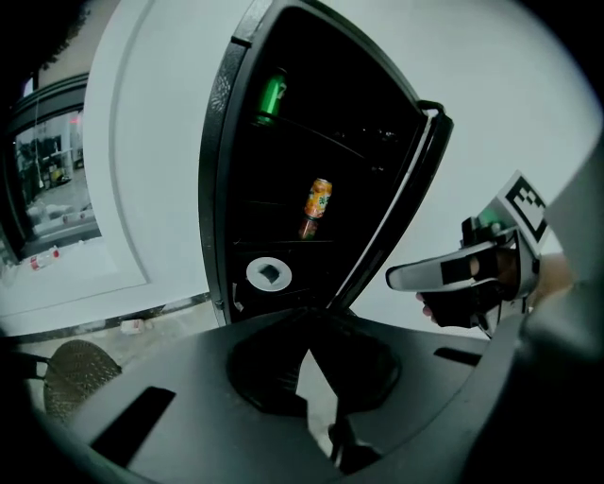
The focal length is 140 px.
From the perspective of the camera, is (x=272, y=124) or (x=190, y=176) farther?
(x=190, y=176)

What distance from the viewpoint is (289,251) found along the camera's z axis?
591mm

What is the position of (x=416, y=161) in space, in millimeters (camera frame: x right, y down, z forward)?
(230, -164, 225)

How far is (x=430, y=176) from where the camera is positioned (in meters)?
0.22

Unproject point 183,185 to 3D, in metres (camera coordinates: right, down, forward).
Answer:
(-0.344, -0.158, 0.320)

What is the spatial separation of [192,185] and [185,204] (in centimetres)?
6.6

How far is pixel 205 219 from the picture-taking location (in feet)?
0.49

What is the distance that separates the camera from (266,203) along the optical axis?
41.1 centimetres

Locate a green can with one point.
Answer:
(273,95)

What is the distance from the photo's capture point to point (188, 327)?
0.53m

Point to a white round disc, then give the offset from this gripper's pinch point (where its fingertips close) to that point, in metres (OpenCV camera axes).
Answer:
[268, 275], offset (-0.117, 0.052, 0.310)

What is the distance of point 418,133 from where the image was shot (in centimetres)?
20.3

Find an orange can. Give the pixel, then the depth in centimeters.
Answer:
(319, 198), 38.7 centimeters

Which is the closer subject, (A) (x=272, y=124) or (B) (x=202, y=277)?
(A) (x=272, y=124)

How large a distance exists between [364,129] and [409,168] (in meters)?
0.13

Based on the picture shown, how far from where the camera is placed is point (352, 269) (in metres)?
0.38

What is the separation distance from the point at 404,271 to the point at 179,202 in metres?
0.54

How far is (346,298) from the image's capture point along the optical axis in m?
0.41

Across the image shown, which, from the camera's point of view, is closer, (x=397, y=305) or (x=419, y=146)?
(x=419, y=146)

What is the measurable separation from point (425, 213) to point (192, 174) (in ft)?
2.69
